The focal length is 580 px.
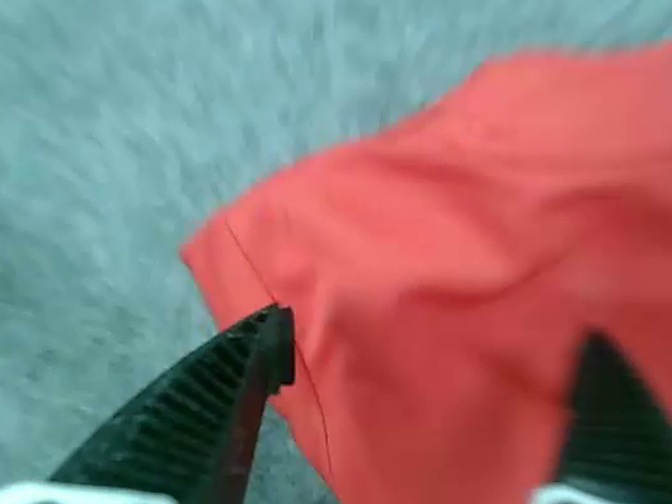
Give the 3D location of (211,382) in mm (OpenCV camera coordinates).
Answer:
(-22, 23, 104)

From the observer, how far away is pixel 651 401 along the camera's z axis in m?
0.10

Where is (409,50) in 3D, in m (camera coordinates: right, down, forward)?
(0.020, -0.054, 0.153)

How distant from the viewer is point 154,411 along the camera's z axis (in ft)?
0.31

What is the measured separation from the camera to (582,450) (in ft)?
0.29

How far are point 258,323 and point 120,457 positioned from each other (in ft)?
0.14

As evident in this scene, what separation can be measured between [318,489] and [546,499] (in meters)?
0.13

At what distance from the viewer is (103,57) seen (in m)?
0.16

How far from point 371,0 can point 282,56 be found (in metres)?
0.03

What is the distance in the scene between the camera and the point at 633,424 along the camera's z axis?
0.300ft

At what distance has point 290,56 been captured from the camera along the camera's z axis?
0.510ft

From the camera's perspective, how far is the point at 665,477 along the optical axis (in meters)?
0.08

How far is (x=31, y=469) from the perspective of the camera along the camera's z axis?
202 mm

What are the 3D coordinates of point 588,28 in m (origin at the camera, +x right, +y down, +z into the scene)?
(0.065, -0.057, 0.148)

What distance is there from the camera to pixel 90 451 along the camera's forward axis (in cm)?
8.8
